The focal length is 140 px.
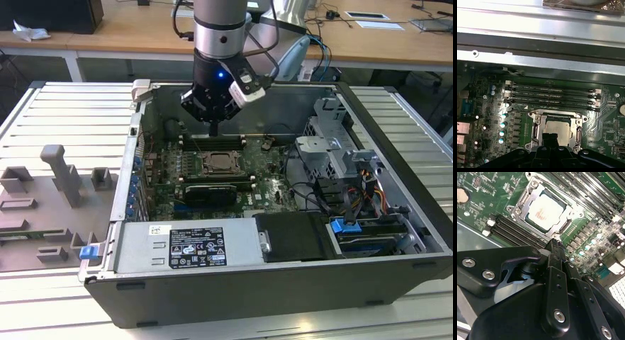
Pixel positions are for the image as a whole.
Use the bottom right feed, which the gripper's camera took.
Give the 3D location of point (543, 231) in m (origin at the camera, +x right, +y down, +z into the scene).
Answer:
(0.004, -0.039, 0.224)

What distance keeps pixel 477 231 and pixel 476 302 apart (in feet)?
0.631

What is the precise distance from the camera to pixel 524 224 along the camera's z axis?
22.3 cm

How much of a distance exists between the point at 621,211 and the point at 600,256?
8.8 cm

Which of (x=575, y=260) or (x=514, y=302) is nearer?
(x=514, y=302)

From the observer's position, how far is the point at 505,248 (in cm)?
9.7

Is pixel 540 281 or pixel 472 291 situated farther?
pixel 540 281

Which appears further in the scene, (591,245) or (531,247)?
(591,245)

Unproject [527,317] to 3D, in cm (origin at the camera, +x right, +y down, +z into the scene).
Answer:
(-0.6, 2.8, 6.3)

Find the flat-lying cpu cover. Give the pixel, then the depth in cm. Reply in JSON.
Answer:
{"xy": [523, 201], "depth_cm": 20.0}

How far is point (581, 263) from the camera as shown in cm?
26.1

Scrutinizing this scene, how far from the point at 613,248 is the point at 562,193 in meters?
0.130

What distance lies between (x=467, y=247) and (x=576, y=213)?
0.545 ft

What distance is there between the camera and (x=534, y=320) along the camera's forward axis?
63mm

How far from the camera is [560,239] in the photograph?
235 mm

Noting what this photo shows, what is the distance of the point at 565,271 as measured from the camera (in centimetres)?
11.5

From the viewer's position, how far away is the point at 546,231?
0.223 m

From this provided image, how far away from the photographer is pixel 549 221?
21.2 cm
